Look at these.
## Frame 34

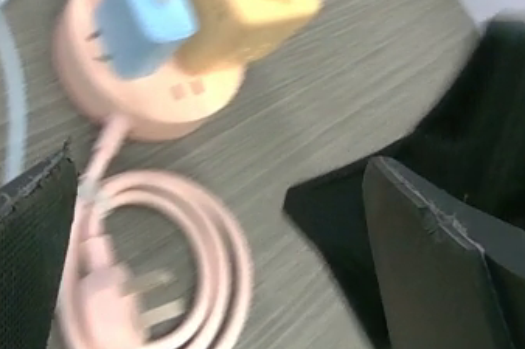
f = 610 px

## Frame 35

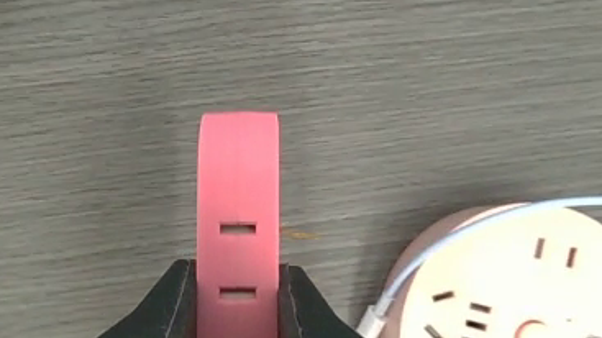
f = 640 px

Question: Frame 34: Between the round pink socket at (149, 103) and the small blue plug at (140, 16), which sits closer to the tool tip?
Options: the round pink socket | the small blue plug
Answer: the small blue plug

